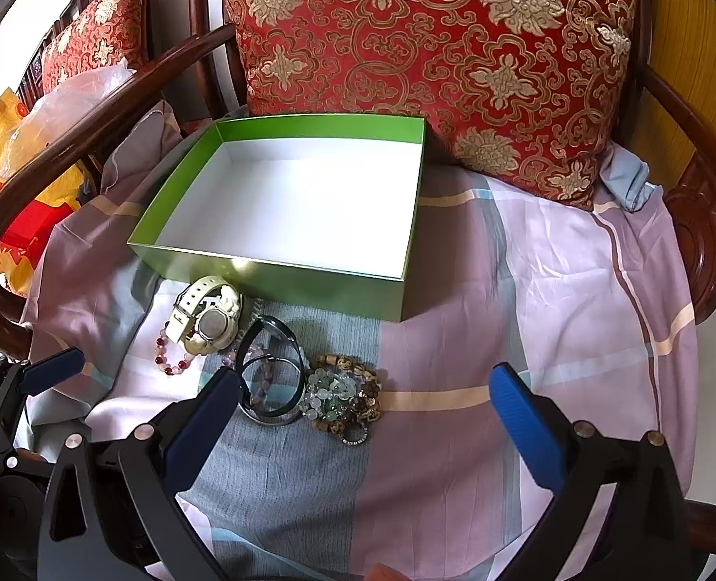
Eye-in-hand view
Give me the direct distance from the spot at pixel (x=263, y=300) to the spot at pixel (x=425, y=533). Give it in cm. Reply in plain English. -> My estimate is 24.5 centimetres.
If you measured from the camera, would the spot at pixel (x=218, y=52) or the spot at pixel (x=359, y=334) be closer? Reply in plain English. -> The spot at pixel (x=359, y=334) is nearer the lens.
Estimate depth: the spot at pixel (x=545, y=158). Give it in cm. Reply in plain English. -> About 24.7 centimetres from the camera.
closest to cam between the spot at pixel (x=126, y=137) and the spot at pixel (x=425, y=533)? Reply in plain English. -> Pretty sure it's the spot at pixel (x=425, y=533).
The spot at pixel (x=263, y=300) — depth? Give it in cm. Reply in plain English. -> Around 27.7 centimetres.
Report the depth value at the spot at pixel (x=508, y=195). Give it in cm. Reply in plain English. -> 29.4 centimetres or so.
